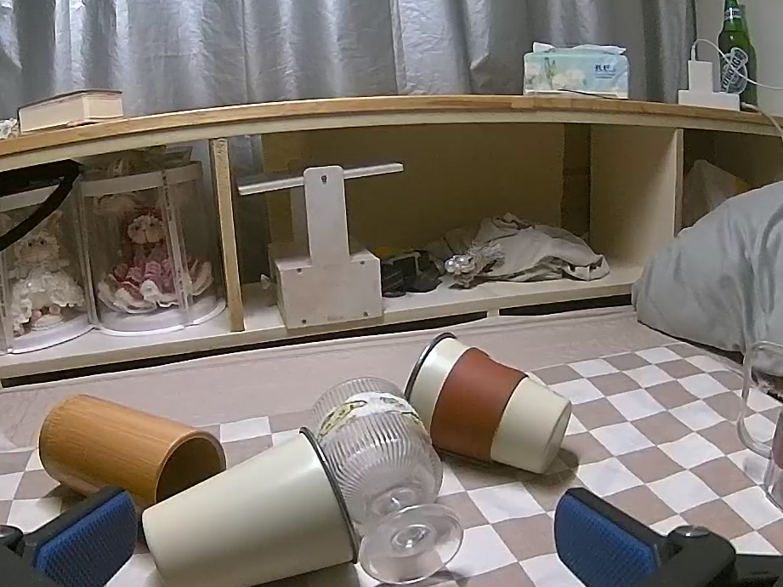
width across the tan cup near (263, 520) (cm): 6.4
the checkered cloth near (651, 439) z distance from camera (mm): 455
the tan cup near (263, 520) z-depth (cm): 32.0
